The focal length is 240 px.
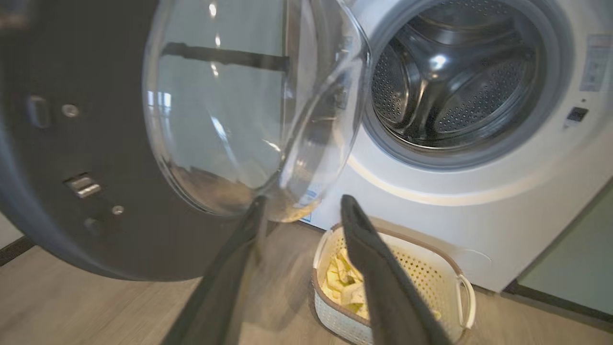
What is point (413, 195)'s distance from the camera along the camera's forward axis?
0.553 m

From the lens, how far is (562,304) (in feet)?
1.832

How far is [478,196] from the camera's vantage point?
1.618 ft

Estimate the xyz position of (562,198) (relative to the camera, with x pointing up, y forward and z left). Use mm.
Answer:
(-59, 425, -487)

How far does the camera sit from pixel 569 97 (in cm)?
36.2

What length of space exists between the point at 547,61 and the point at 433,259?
1.435 ft

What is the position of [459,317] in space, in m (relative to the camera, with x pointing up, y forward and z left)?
(-0.276, 0.420, -0.279)

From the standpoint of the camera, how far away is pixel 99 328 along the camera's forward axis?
0.496 meters

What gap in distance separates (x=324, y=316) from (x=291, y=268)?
190 mm

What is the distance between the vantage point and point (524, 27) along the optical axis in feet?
1.147

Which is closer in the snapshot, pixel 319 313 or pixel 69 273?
pixel 319 313

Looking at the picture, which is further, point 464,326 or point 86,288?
point 86,288

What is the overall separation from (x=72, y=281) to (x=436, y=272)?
0.908 m

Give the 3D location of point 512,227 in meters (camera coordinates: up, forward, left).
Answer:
(-0.131, 0.492, -0.442)

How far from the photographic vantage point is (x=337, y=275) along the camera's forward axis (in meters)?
0.574

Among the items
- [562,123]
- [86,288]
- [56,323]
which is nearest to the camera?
[562,123]

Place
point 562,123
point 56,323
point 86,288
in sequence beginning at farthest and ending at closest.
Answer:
point 86,288, point 56,323, point 562,123

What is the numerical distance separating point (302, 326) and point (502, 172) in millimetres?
531

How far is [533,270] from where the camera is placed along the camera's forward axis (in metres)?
0.522

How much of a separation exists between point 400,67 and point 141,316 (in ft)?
2.620

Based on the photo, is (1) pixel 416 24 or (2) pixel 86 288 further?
(2) pixel 86 288

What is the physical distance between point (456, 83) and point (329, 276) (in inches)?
19.88

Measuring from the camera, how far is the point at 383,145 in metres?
0.536
